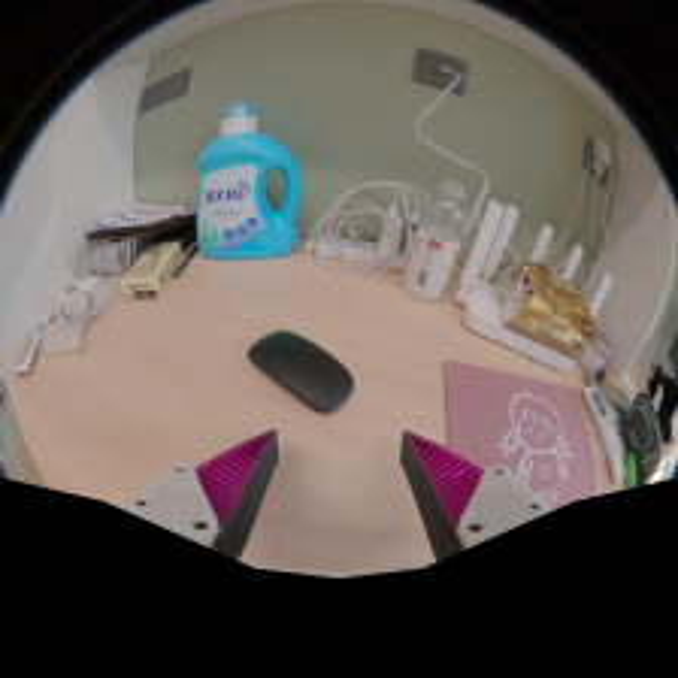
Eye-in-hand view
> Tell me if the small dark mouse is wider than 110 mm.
No
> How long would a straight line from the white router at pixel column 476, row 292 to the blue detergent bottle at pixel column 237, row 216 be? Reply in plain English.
I'd say 396 mm.
